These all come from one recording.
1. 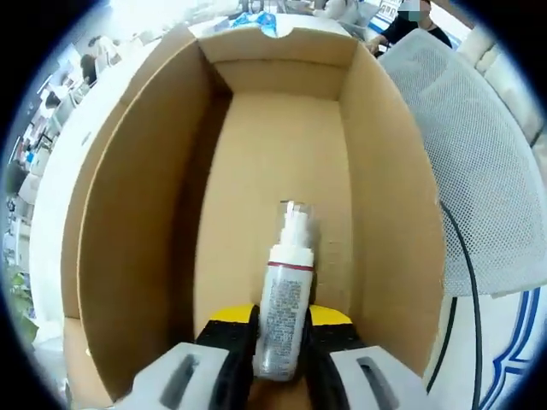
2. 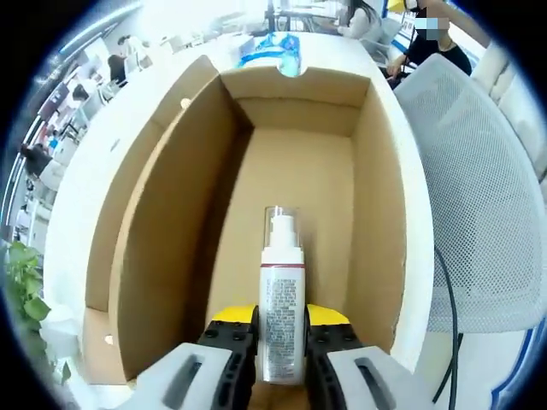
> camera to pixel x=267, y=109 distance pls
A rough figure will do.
18 centimetres.
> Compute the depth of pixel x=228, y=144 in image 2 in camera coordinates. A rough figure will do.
19 centimetres.
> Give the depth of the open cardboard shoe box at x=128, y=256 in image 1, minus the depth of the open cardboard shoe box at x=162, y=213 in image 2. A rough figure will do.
-4 centimetres.
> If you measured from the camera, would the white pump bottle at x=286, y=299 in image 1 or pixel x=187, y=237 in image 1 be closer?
The white pump bottle at x=286, y=299 in image 1.
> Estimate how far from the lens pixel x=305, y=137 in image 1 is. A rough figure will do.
16 centimetres.
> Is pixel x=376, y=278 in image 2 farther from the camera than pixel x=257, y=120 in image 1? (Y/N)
N.
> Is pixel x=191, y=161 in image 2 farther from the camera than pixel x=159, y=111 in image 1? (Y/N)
Y.
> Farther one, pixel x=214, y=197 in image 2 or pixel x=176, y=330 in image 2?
Pixel x=214, y=197 in image 2.
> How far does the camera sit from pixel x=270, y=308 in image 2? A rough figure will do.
10 centimetres.
